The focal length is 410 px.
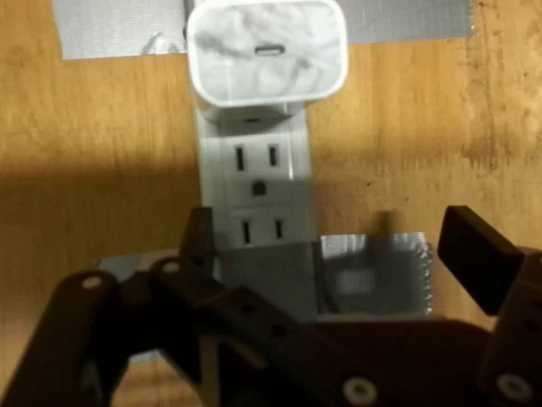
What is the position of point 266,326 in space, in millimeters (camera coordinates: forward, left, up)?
(83, 1, -25)

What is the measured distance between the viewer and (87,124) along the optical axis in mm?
175

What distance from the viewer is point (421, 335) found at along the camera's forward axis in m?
0.09

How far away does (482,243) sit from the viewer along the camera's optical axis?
13.4 cm

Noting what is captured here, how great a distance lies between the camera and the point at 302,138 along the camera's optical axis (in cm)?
16.5

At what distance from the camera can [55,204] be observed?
17.3cm

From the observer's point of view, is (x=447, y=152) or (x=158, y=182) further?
(x=447, y=152)

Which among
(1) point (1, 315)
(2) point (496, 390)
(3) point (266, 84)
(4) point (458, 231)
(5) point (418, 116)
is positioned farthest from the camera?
(5) point (418, 116)

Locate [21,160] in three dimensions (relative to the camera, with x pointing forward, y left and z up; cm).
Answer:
(17.0, 10.4, 1.8)

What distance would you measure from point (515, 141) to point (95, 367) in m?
0.21

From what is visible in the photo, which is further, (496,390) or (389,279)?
(389,279)

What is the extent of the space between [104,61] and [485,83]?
7.00 inches

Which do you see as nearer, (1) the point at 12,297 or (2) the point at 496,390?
(2) the point at 496,390

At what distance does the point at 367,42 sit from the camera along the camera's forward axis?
0.639 feet

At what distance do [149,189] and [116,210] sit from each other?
0.02 metres

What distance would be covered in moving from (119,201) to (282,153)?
73mm

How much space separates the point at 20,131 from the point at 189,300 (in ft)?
0.41

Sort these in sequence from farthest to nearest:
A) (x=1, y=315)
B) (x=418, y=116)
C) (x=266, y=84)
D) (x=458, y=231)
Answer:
1. (x=418, y=116)
2. (x=1, y=315)
3. (x=458, y=231)
4. (x=266, y=84)

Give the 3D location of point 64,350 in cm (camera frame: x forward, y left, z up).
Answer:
(8.0, 4.0, -2.9)

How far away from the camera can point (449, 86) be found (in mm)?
202

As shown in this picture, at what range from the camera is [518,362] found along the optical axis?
73mm

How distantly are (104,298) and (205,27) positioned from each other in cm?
7.2

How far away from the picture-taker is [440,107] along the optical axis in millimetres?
201
